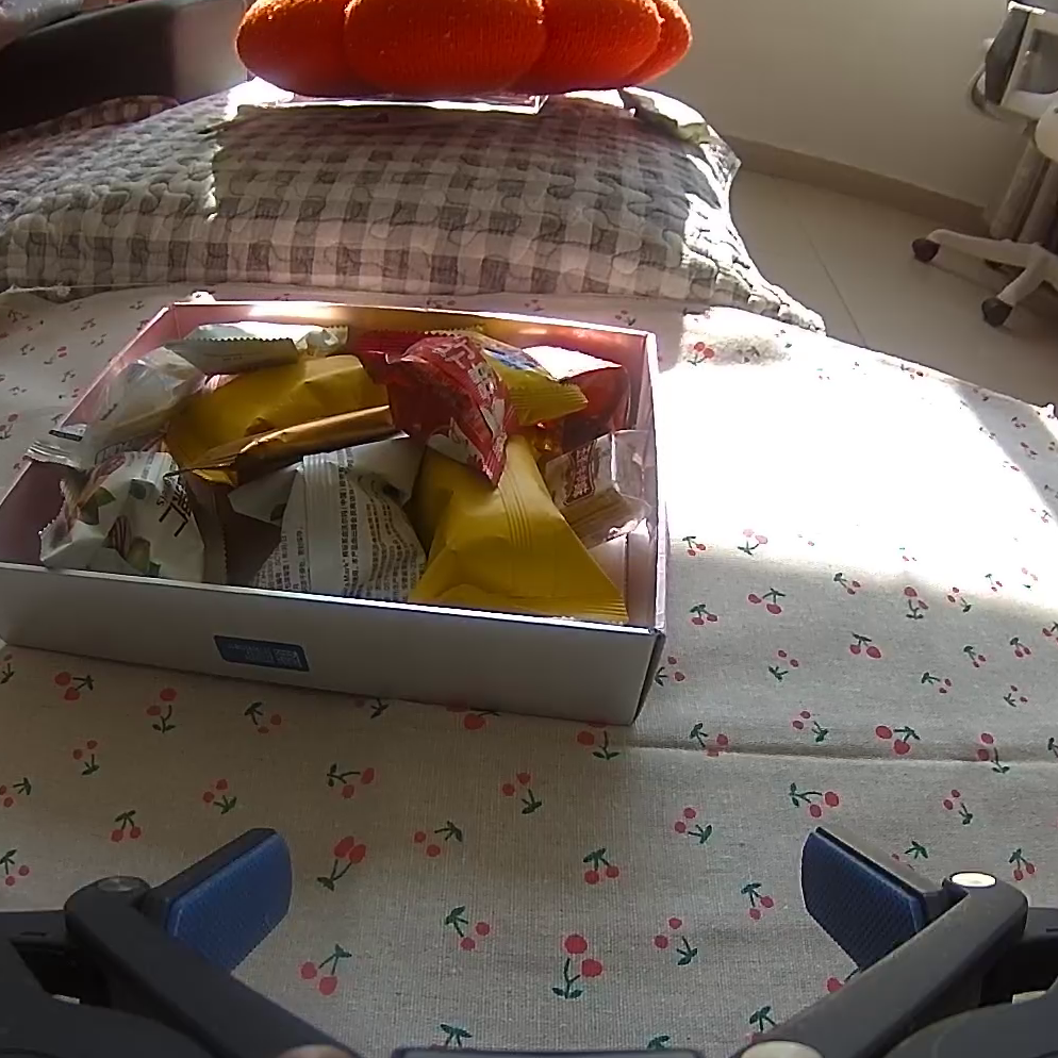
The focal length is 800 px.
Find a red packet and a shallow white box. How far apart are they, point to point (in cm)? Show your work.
Red packet: at (448, 399), depth ~ 25.6 cm
Shallow white box: at (566, 668), depth ~ 24.2 cm
Offset in the image plane ~ 9.8 cm
Depth offset = 25.6 - 24.2 = 1.4 cm
Total distance = sqrt(offset in the image plane**2 + depth offset**2) = sqrt(9.8**2 + 1.4**2) = 9.9 cm
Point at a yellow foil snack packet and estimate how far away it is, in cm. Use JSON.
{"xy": [501, 548], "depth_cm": 24.9}
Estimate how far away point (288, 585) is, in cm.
25.5
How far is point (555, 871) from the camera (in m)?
0.227
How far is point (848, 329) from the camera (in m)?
1.264
